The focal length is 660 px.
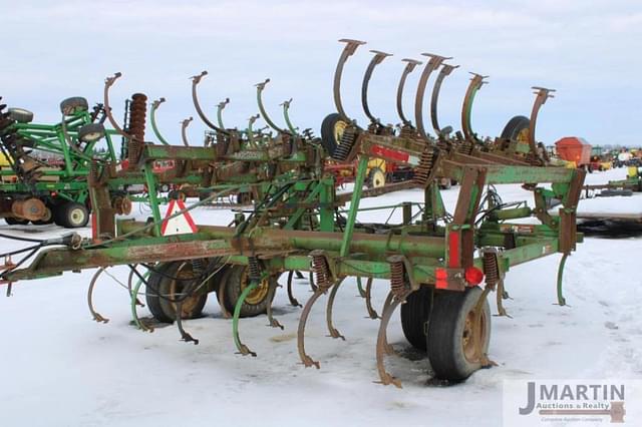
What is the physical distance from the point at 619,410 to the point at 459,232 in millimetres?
1442

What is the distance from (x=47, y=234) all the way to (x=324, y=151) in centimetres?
1038

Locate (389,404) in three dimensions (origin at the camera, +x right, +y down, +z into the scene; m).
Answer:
(0.45, 1.24, 4.26)

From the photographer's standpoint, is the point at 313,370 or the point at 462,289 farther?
the point at 313,370

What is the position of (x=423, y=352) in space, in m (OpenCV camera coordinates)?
(0.86, 1.17, 5.50)

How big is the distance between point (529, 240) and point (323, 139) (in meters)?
2.12

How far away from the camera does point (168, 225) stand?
5.40 meters

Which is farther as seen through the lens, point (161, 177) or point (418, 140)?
point (161, 177)

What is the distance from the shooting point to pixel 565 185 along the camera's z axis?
20.1 ft

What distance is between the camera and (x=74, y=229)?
16.2 m

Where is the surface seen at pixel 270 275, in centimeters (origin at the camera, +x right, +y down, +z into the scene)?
(-43, 52, 552)

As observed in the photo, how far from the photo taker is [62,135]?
15.0m

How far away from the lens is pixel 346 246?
4941 millimetres

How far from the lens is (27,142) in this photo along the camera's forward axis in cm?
1474

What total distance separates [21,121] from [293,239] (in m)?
11.9

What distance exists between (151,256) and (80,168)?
43.2 ft

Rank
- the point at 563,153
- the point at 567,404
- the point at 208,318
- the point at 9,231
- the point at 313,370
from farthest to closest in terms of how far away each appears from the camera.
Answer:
the point at 563,153 → the point at 9,231 → the point at 208,318 → the point at 313,370 → the point at 567,404

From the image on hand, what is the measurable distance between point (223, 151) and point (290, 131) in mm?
869

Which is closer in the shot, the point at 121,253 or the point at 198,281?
the point at 121,253

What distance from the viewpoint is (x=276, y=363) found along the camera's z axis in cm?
523

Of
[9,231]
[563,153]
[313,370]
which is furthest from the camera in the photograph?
[563,153]

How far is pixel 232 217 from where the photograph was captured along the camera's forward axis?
17.2 meters

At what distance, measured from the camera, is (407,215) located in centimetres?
741
